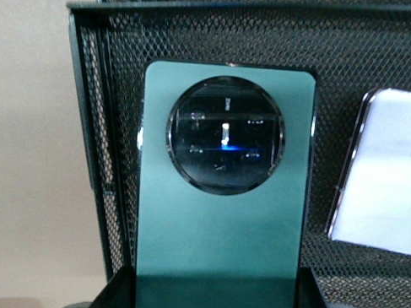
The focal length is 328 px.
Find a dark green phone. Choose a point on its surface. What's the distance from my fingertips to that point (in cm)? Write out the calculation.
Where the fingertips would meet: at (218, 280), depth ≈ 16.4 cm
Dark green phone: at (221, 237), depth ≈ 13.7 cm
Ahead = object depth - fingertip depth = 13.7 - 16.4 = -2.7 cm
Right of the fingertips ≈ 0.3 cm
Down from the fingertips ≈ -2.8 cm
Straight-line distance = √(ahead² + right² + down²) = √((-2.7)² + 0.3² + (-2.8)²) = 3.9 cm
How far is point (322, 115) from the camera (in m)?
0.226
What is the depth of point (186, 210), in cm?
13.6
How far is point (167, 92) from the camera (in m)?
0.130
